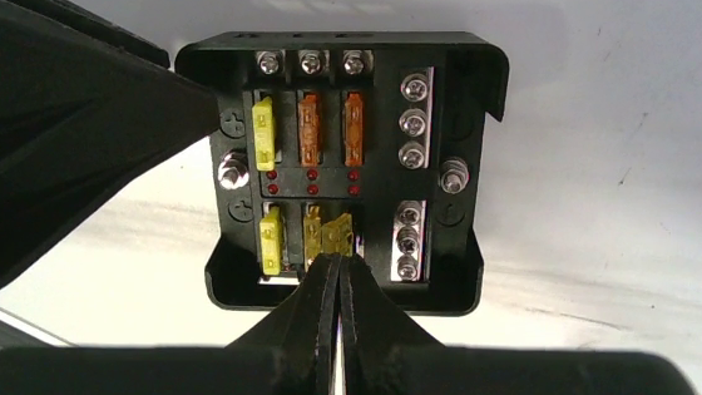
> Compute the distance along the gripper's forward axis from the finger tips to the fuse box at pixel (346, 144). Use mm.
About 21mm.
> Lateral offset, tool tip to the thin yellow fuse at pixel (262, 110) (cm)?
Left: 1.8cm.
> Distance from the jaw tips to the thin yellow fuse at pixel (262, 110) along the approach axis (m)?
About 0.025m.
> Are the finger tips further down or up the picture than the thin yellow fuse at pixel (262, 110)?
Down.
